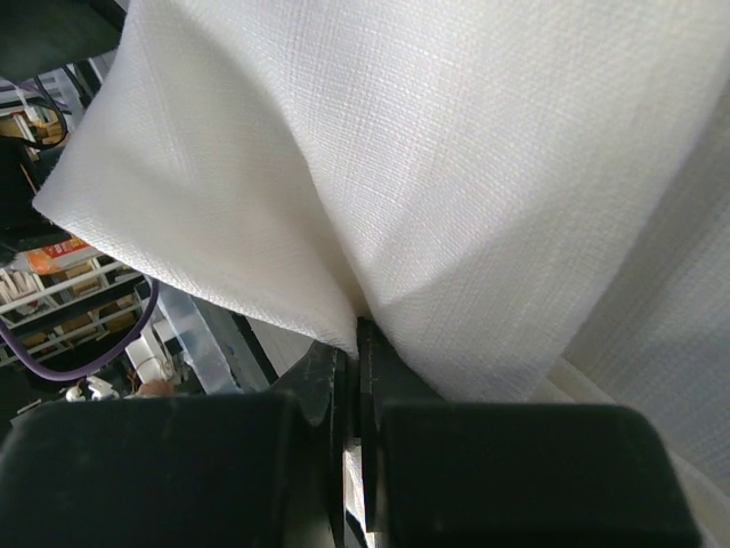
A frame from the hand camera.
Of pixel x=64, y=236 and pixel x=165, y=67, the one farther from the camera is pixel x=64, y=236.
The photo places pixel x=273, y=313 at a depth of 10.9 centimetres.
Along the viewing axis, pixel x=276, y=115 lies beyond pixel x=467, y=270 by 2.2 centimetres.
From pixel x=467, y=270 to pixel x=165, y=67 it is 8.3 centimetres.
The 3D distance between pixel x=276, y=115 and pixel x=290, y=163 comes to 1.2 centimetres.
